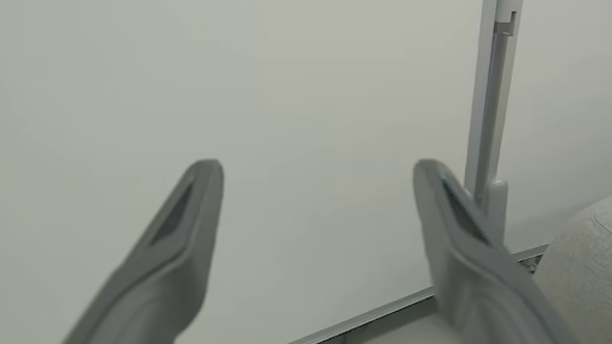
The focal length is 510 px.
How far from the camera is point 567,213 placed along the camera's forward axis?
2.974 feet

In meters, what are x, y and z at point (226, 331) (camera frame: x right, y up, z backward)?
(-0.100, -0.200, -0.661)

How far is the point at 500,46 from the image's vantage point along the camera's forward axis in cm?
68.8

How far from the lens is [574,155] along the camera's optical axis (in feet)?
2.787

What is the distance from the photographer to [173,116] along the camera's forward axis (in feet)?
1.722

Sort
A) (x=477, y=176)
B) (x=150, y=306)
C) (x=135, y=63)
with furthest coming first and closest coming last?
1. (x=477, y=176)
2. (x=135, y=63)
3. (x=150, y=306)

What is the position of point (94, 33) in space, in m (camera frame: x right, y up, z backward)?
(-0.193, 0.127, -0.464)

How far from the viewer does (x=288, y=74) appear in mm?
562

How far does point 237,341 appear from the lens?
0.676 metres

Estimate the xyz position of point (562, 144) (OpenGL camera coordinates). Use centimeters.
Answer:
(43.0, 4.6, -82.6)

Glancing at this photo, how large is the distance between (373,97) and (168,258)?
1.844 ft

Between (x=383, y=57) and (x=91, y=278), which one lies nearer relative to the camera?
(x=91, y=278)

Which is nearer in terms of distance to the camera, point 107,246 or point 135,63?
point 135,63

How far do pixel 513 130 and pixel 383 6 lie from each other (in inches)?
12.45

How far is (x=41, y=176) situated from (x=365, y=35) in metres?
0.371

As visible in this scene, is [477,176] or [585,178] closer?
[477,176]

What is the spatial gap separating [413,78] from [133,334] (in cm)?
60.4

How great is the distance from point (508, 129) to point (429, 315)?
342 millimetres

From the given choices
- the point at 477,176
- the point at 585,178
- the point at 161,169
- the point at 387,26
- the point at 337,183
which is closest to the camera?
the point at 161,169

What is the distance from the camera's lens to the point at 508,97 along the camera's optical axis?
73.3 centimetres

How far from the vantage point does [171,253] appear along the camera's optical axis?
8.4 centimetres

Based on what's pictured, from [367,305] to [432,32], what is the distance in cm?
40.2

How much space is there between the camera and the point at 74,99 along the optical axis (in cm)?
47.9
